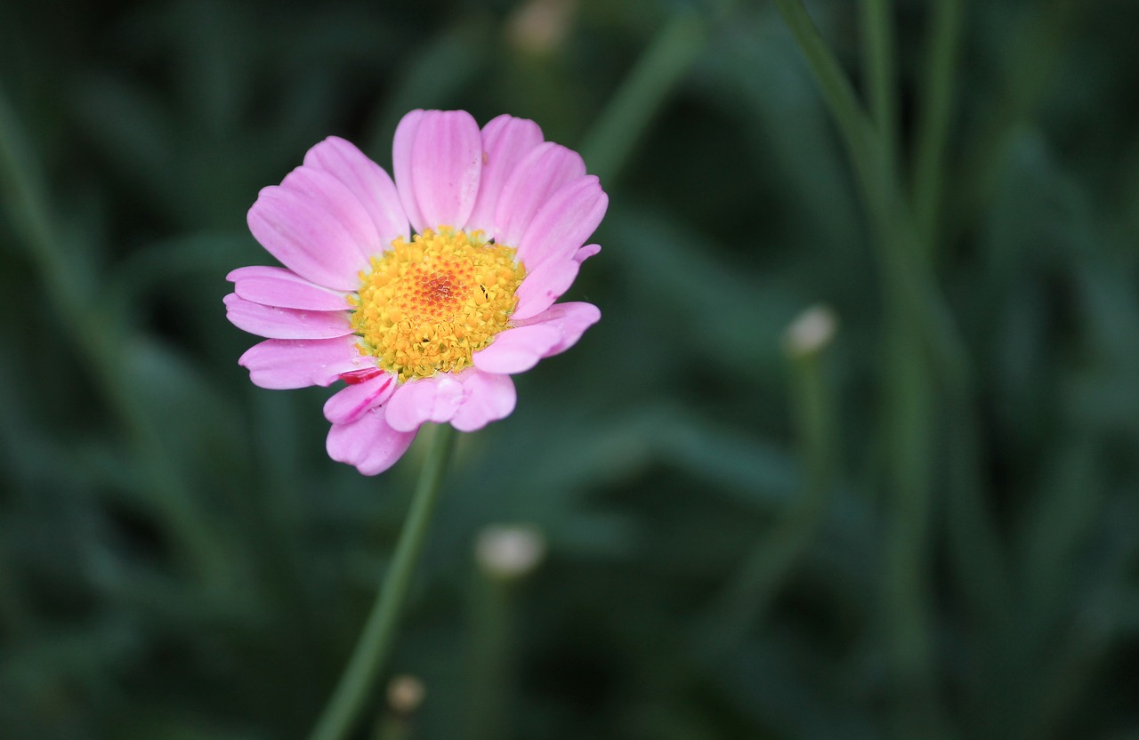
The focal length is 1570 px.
> Next: the pink flower at (417, 277) or the unopened flower bud at (509, 550), which is closer to the camera?
pink flower
> what is distance between the spot at pixel (617, 16) and the pink flower at (417, 277)
I need it in mm. Roughly is fine.
111
> What's the z-distance of the pink petal at (302, 362) from the camera (mm)? Roughly is fine.
137
> Depth estimate for the spot at pixel (421, 231), please. I need it in mm. Roughly is fine.
150
> Is the flower disc florets at (434, 301) out past 300mm from the camera?
No.
> Depth reading at the spot at pixel (16, 385) (mm)? Roughly is fine.
237
> Guess how far the spot at pixel (221, 450) is from the lens. I need it in mm. Roughly is fine.
202
> Where along the depth axis is the spot at pixel (617, 16), counting from the camera (mm)? Roughly is fine.
246
